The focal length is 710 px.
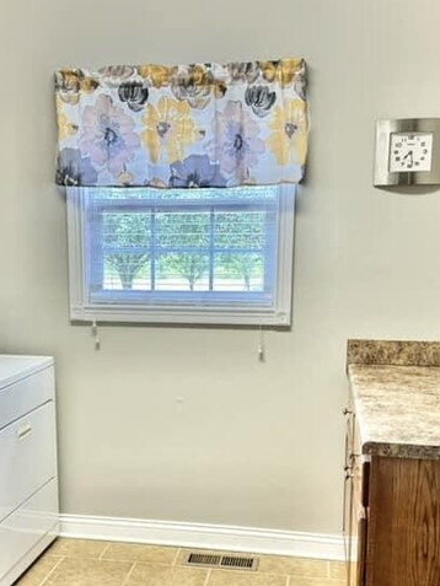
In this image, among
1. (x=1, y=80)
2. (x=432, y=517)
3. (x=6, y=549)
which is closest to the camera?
(x=432, y=517)

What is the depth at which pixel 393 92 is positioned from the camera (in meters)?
2.96

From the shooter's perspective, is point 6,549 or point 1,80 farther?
point 1,80

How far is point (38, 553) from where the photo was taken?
3020mm

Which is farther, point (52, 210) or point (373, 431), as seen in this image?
point (52, 210)

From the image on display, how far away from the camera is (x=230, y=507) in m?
3.16

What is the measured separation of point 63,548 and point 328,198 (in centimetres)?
196

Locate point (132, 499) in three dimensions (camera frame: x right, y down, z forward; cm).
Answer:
(-41, 97, 323)

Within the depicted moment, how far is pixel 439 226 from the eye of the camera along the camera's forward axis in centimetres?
297

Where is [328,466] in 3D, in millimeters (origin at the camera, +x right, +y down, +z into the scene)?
(478, 763, 3083)

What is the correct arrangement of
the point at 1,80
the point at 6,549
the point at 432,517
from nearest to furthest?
the point at 432,517 < the point at 6,549 < the point at 1,80

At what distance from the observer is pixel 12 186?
3.20 metres

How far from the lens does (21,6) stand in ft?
10.3

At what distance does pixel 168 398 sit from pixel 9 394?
764 mm

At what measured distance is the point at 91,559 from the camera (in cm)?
303

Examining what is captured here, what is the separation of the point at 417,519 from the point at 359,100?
5.75 feet

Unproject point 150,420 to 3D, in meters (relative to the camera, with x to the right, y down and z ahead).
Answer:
(-0.32, 0.59, 3.19)

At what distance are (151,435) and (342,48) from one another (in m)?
1.82

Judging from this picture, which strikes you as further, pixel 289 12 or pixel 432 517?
pixel 289 12

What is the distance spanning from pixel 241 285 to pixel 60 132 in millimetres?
1008

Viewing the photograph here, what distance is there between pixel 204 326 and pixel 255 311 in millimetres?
232

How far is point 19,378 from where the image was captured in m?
2.80

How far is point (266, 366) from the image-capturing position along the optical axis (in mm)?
3099
